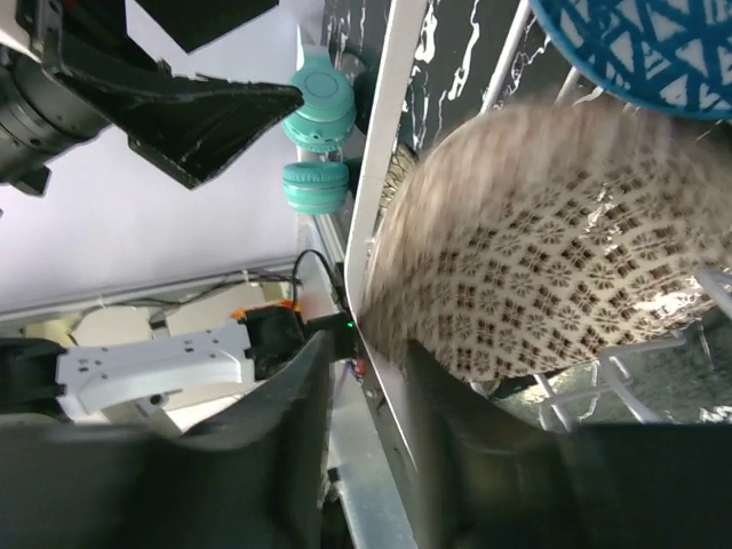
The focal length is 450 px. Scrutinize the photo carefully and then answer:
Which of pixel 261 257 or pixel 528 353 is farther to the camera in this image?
pixel 261 257

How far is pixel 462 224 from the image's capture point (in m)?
0.148

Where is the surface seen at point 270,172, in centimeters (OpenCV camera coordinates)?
(-16.5, -17.7, 73.7)

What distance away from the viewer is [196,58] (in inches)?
21.24

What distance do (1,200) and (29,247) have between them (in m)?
0.105

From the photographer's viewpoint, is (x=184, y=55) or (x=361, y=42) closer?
(x=361, y=42)

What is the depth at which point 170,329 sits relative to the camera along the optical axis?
876 mm

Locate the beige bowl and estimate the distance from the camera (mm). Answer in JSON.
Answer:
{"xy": [538, 263], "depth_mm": 165}

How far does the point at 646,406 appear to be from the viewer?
0.206 m

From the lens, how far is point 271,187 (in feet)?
2.511

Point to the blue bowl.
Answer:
(639, 45)

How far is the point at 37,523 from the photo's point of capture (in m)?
0.029

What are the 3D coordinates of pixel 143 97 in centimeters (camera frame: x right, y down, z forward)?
(-10.9, -8.8, 21.4)

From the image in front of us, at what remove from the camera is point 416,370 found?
0.346 ft

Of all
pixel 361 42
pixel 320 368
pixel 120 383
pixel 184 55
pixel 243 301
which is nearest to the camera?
pixel 320 368

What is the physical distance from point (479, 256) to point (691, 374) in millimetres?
109

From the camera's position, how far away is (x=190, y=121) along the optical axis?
23.9 cm

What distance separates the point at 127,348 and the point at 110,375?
0.036 meters

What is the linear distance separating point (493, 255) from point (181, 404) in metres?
0.757
